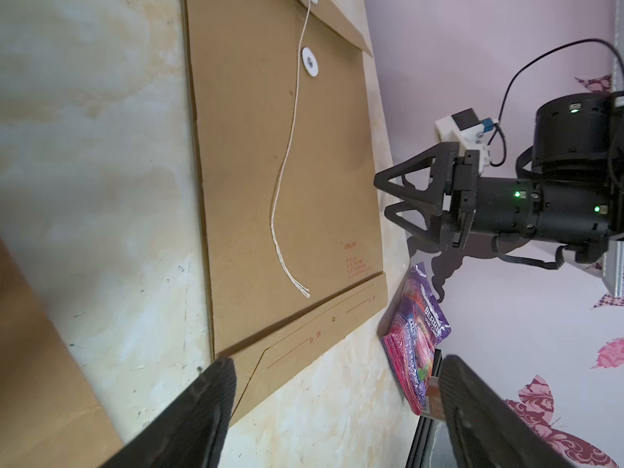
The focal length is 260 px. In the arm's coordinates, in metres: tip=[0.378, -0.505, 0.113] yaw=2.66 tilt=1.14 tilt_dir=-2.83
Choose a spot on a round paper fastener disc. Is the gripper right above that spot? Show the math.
Round paper fastener disc: pixel (309, 59)
Spot straight below the gripper: (200, 347)
Gap right in the image ≈ 0.069 m
Gap up in the image ≈ 0.222 m
Image right, in the arm's axes = (cos(yaw), sin(yaw)) = (cos(2.66), sin(2.66)) = (-0.886, 0.463)
Image up, in the arm's axes = (-sin(yaw), cos(yaw)) = (-0.463, -0.886)
Move = gap right × image right + gap up × image up = 0.069 × (-0.886, 0.463) + 0.222 × (-0.463, -0.886) = (-0.164, -0.165) m
New position = tip + move = (0.378, -0.505) + (-0.164, -0.165) = (0.214, -0.670) m
Length of the move = √((-0.164)² + (-0.165)²) = 0.233 m
Lined up (within 0.02 m)? 0.233 ≥ 0.02, so no
